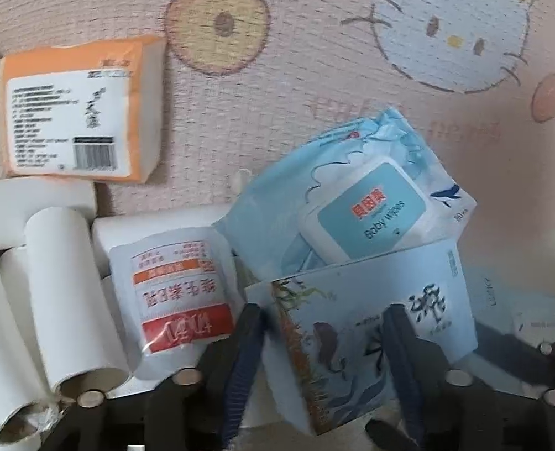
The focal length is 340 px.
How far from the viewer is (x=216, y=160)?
0.220 m

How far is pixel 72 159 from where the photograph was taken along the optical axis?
0.163m

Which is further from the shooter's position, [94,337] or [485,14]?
[485,14]

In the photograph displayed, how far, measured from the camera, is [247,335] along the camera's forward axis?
0.099 meters

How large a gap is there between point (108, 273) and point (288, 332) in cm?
11.3

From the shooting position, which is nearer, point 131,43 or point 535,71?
point 131,43

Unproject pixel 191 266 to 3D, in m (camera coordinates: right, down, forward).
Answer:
(-0.044, 0.021, 0.169)

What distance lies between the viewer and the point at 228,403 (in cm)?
7.5

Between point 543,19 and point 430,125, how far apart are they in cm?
17.1

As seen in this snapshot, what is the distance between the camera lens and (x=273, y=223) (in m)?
0.176

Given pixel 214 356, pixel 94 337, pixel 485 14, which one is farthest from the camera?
pixel 485 14

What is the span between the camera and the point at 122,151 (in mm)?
165

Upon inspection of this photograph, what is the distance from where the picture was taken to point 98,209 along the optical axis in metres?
0.211

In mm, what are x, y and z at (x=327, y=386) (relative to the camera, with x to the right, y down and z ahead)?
(16, 57, 110)

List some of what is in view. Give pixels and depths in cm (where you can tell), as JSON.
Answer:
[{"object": "blue baby wipes pack", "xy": [365, 200]}, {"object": "light blue tissue box", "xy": [365, 334], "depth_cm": 11.7}, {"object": "pink Hello Kitty mat", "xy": [448, 23], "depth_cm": 20.1}, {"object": "orange tissue pack", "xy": [83, 111], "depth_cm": 15.1}]

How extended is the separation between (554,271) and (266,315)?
0.418m

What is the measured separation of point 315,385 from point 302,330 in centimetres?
2.1

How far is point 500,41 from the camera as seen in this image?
0.708ft
